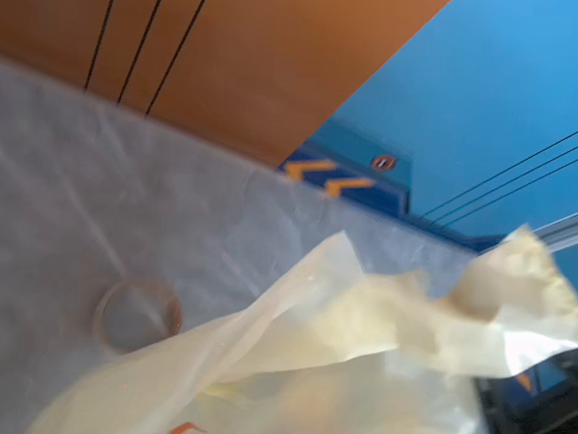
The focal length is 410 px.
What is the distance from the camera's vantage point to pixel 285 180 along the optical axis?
0.718 m

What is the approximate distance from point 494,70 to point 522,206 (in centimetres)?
38.1

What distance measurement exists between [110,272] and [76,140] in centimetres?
16.0

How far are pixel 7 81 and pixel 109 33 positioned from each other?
12.8 cm

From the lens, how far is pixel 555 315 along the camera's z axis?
0.149m

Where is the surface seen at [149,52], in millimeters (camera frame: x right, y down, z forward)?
(-157, -181, 556)

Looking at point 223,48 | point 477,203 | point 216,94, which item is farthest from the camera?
point 477,203

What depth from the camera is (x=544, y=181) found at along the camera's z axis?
69.7cm

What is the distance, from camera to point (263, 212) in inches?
26.56

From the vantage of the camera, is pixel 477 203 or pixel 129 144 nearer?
pixel 129 144

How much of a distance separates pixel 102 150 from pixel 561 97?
61.3cm

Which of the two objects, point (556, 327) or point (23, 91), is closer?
point (556, 327)

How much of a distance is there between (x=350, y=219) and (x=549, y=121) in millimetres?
367

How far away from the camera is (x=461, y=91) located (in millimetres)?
543

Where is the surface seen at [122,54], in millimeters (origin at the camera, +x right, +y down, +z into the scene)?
(-190, -180, 567)

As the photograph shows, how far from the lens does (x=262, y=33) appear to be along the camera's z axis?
511 millimetres

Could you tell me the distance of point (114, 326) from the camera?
520 millimetres

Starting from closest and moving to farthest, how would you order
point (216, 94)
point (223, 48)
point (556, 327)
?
point (556, 327) < point (223, 48) < point (216, 94)

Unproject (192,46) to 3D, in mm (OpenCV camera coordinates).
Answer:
(-106, -187, 540)

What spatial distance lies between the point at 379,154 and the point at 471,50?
23.3 cm

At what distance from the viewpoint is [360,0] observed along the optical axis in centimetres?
45.4

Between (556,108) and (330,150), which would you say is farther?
(330,150)

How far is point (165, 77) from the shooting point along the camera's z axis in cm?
59.1
